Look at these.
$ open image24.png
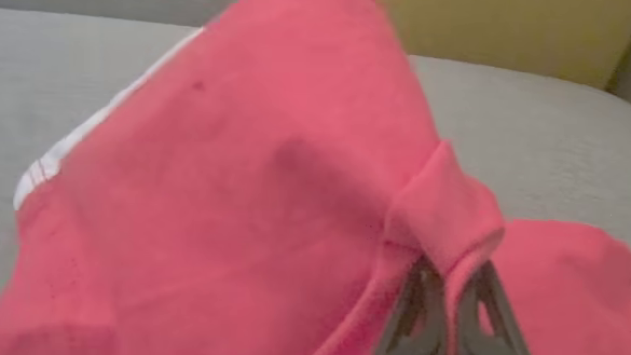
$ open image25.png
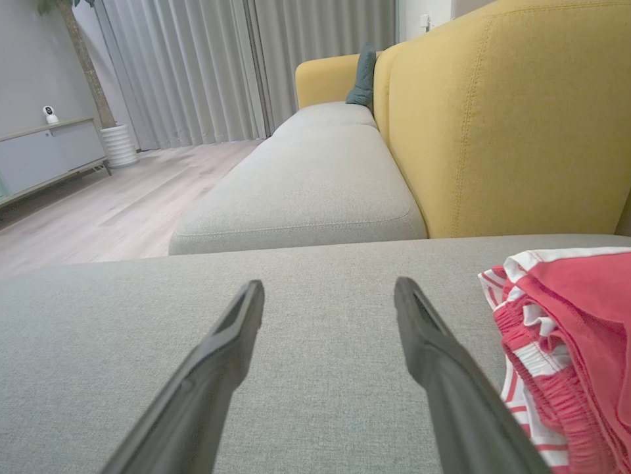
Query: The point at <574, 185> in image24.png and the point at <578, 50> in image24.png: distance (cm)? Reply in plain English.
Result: The point at <574, 185> in image24.png and the point at <578, 50> in image24.png are 22.2 cm apart.
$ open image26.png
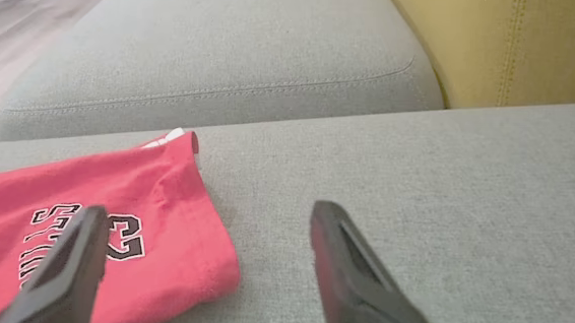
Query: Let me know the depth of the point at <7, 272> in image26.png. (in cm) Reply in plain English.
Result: The camera is separated from the point at <7, 272> in image26.png by 21.8 cm.
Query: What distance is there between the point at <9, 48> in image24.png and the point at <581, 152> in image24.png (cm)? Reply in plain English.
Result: The estimated distance from the point at <581, 152> in image24.png to the point at <9, 48> in image24.png is 36.1 cm.
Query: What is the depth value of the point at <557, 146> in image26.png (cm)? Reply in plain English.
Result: From the lens, the point at <557, 146> in image26.png is about 33.2 cm away.
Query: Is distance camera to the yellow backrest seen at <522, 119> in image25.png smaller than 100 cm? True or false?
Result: True.
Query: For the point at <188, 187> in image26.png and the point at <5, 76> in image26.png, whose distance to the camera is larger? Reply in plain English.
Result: Between the point at <188, 187> in image26.png and the point at <5, 76> in image26.png, the more distant from the lens is the point at <5, 76> in image26.png.
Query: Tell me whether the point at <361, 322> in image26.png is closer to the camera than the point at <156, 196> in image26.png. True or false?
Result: True.
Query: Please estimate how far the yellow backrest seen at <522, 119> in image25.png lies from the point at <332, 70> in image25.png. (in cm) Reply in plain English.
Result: The estimated distance from the point at <332, 70> in image25.png to the yellow backrest seen at <522, 119> in image25.png is 242.4 cm.
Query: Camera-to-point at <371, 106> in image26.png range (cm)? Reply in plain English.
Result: The camera sees the point at <371, 106> in image26.png at a depth of 56.9 cm.
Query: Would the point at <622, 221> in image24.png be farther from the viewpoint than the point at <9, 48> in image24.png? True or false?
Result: False.
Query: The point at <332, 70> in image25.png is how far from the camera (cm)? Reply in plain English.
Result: The point at <332, 70> in image25.png has a depth from the camera of 262.2 cm.
